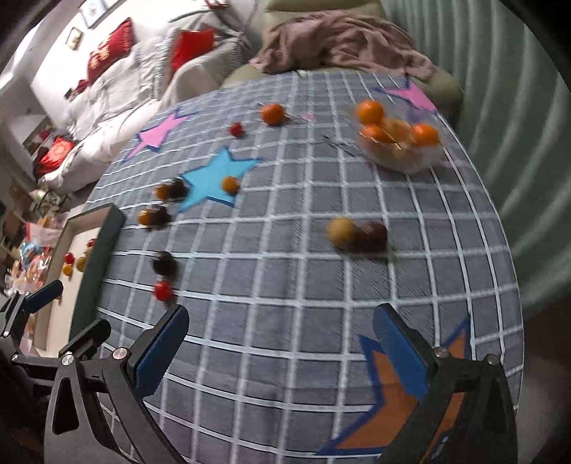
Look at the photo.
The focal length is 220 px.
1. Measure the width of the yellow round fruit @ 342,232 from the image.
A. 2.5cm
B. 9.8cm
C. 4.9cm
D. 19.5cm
A
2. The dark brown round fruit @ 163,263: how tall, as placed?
2.0cm
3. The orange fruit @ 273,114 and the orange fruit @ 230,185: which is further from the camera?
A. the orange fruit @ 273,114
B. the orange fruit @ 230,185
A
